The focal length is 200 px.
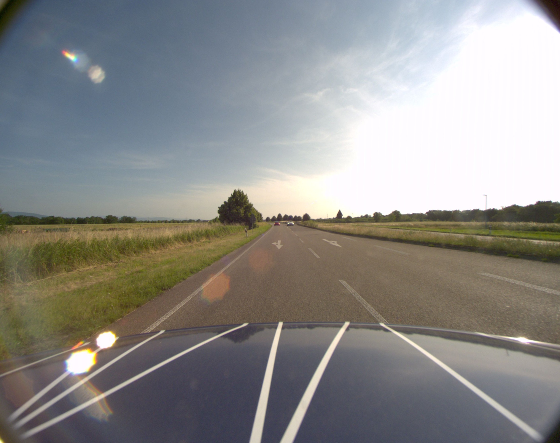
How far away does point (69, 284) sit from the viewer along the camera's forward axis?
5.53 m

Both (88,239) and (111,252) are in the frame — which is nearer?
(88,239)

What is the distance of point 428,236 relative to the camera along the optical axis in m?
12.8

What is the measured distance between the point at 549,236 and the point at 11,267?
32750mm

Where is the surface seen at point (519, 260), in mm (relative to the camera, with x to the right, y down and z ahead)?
(8332, 1273, 6880)

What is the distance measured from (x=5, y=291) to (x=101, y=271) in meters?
2.32

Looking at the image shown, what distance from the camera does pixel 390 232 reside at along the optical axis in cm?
1615

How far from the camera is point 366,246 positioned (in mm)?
11647

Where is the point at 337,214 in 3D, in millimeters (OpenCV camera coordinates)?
(6483, -1007, 22734)

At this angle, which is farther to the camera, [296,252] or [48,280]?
[296,252]

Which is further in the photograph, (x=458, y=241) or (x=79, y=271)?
(x=458, y=241)

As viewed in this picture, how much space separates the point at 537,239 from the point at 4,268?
2790cm

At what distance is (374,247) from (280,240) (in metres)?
7.51

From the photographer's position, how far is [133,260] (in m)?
9.50

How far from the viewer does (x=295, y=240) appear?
16729 mm

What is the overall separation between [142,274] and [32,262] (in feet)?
10.1

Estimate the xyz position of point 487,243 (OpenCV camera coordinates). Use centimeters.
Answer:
(908, 89, 867)

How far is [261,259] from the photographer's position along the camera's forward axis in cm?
866

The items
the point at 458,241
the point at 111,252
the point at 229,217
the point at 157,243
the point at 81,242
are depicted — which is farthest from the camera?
the point at 229,217

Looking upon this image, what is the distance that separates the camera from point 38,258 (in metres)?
6.00

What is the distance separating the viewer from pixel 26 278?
5.71 metres

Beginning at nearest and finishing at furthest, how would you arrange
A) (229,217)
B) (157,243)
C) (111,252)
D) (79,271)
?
(79,271) < (111,252) < (157,243) < (229,217)

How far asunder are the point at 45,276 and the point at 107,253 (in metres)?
2.56
